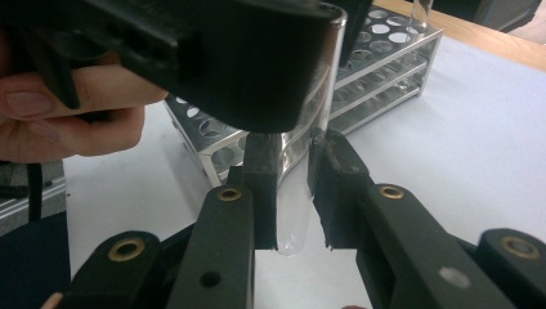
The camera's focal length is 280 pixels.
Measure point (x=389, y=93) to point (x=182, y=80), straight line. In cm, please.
26.9
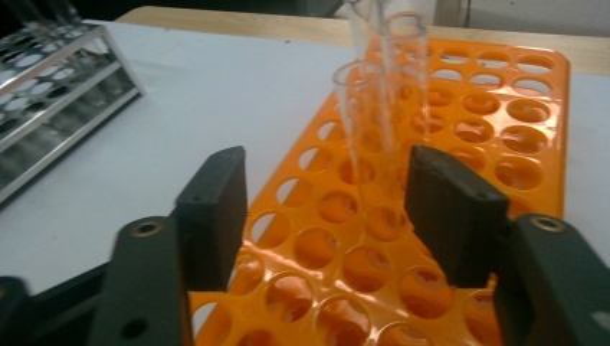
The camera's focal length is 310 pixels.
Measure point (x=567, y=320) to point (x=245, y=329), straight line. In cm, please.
9.7
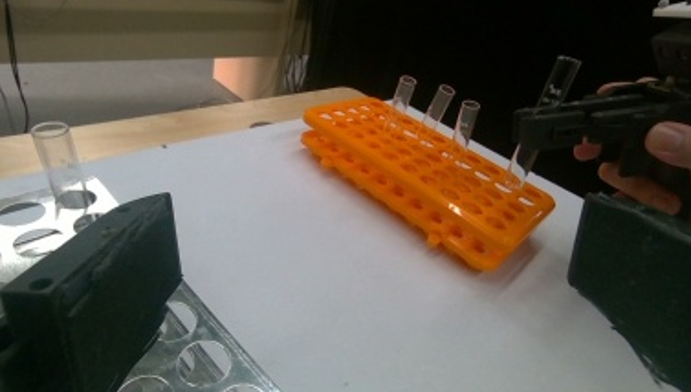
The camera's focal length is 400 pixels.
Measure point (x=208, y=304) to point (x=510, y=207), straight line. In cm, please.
26.4
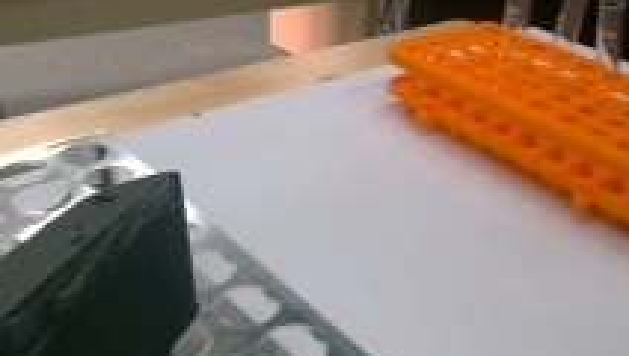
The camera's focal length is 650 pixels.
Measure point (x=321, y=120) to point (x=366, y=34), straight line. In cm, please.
153.7
